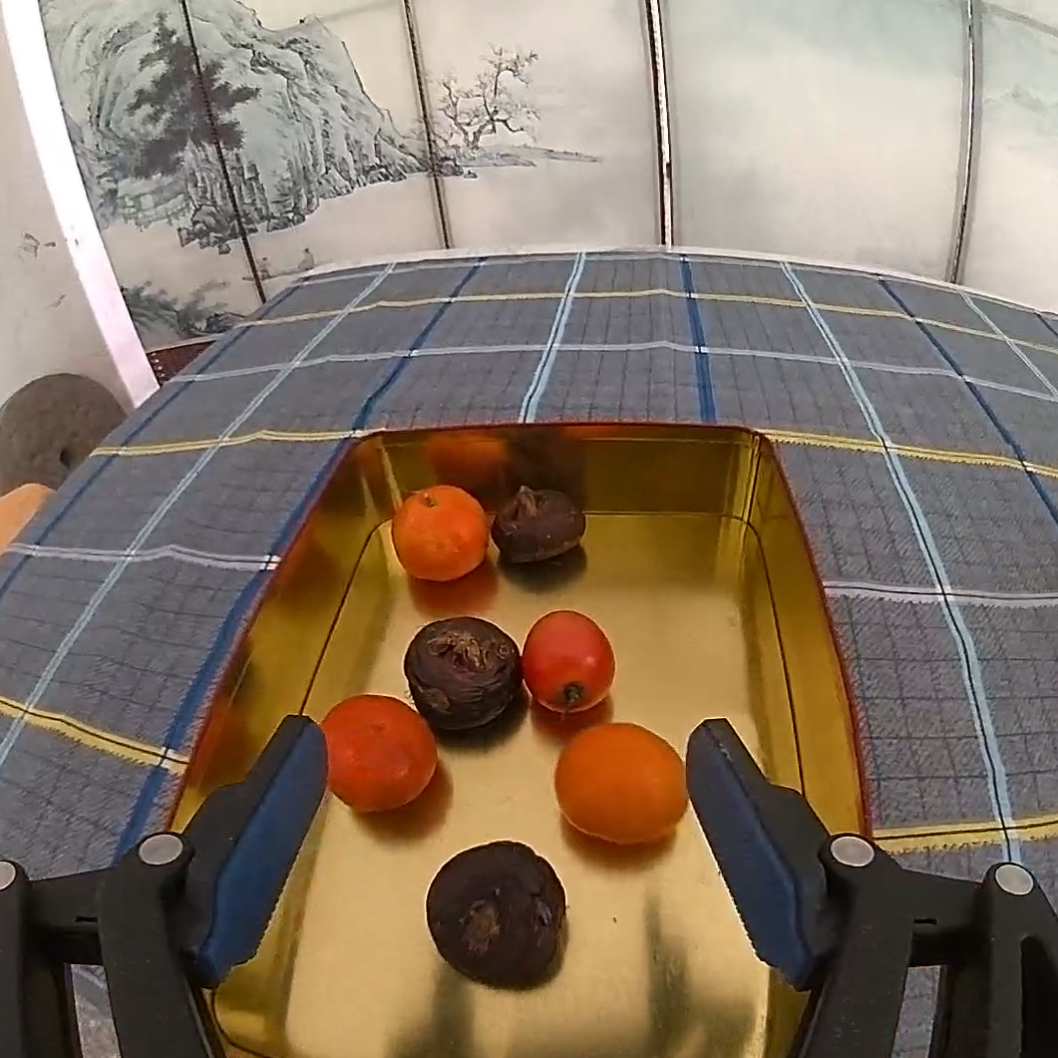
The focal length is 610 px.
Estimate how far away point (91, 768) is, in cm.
20.5
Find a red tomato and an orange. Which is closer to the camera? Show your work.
Red tomato: at (570, 658), depth ≈ 18.9 cm
Orange: at (621, 784), depth ≈ 15.5 cm
Compare the depths: 15.5 < 18.9
Closer to the camera: orange
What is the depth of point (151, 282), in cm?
131.8
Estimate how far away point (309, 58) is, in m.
0.865
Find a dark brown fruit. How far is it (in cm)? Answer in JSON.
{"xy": [495, 914], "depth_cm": 13.5}
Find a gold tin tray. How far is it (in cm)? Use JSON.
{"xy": [752, 497], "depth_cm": 24.2}
